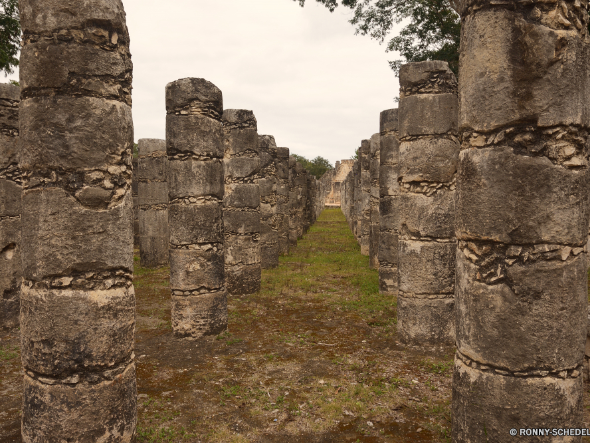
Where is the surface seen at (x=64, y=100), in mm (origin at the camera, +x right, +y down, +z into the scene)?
(-2058, -1074, 3692)

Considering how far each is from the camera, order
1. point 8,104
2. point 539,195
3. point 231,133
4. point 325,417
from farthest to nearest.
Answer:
1. point 231,133
2. point 8,104
3. point 325,417
4. point 539,195

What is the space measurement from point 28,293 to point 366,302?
284 inches

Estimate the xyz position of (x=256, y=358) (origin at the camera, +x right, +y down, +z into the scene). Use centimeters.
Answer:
(-60, 211, 652)

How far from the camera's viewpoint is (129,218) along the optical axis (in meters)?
4.12

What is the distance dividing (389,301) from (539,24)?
7.12 m

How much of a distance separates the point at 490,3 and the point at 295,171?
1770 centimetres

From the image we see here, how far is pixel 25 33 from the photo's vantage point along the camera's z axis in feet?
12.4

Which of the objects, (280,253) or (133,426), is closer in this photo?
(133,426)

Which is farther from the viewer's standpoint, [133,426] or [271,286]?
[271,286]

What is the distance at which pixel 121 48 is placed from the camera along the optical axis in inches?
160

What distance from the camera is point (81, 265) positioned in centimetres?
375

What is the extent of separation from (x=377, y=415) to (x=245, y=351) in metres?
2.64

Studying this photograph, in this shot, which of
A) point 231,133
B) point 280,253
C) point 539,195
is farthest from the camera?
point 280,253

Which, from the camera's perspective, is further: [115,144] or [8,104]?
[8,104]

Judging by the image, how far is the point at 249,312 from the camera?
8971mm

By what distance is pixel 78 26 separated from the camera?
12.2 feet

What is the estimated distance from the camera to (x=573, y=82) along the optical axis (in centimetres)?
332

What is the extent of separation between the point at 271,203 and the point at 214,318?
6.95 metres

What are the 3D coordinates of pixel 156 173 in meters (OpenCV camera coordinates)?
(-4.34, -1.48, 13.06)

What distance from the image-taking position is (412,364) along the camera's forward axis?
6.27 metres

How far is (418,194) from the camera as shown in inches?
269

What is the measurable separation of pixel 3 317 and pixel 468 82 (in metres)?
8.44
